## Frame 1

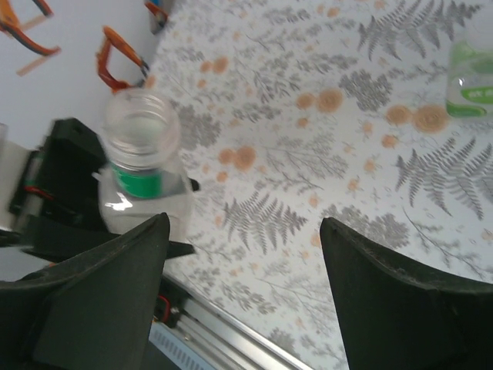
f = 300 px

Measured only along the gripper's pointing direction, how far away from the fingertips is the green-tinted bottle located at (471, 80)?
Looks like 19 cm.
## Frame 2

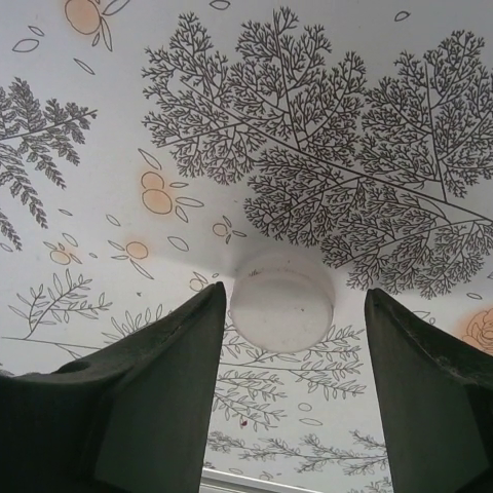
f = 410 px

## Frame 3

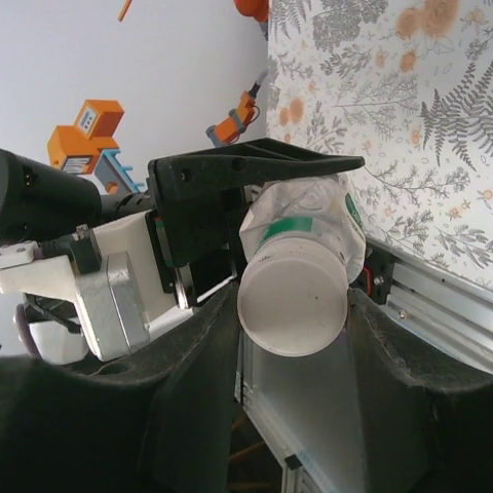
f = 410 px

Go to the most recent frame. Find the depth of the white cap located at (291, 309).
Approximately 14 cm.
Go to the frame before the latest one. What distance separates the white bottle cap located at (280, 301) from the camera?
I'd estimate 14 cm.
